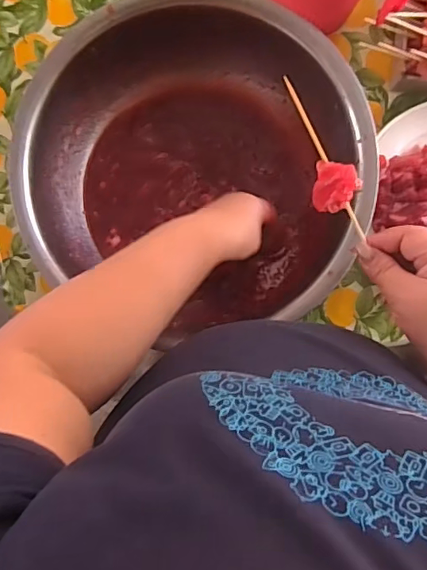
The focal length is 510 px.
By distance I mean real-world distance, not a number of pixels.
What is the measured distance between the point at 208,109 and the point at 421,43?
250 millimetres

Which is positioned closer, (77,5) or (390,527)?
(390,527)

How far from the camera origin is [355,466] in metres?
0.232

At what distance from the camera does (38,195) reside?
1.852 ft

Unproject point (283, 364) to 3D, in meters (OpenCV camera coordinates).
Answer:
(0.049, 0.056, 0.360)

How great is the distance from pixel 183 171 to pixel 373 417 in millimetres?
447

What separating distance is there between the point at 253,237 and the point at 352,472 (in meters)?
0.342

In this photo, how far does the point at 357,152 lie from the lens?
543mm

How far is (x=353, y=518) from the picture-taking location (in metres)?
0.209

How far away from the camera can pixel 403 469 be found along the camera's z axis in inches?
9.23

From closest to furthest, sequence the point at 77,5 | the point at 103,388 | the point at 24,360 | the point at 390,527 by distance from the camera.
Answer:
1. the point at 390,527
2. the point at 24,360
3. the point at 103,388
4. the point at 77,5

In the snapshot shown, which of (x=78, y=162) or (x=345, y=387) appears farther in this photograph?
(x=78, y=162)

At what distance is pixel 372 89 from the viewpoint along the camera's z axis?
25.62 inches

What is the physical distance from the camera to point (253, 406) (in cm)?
25.1

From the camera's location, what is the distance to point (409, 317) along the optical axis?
396 millimetres

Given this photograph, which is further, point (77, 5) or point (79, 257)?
point (77, 5)

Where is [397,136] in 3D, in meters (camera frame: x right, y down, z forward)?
(0.226, -0.183, 0.644)

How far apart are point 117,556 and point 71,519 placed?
0.077ft

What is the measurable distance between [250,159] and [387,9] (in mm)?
212

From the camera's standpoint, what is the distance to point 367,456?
0.237 metres

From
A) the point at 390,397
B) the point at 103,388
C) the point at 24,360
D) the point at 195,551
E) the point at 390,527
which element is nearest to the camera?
the point at 195,551

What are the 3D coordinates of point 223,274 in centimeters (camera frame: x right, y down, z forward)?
(1.2, -1.3, 61.6)

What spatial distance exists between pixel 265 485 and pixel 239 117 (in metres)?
0.516
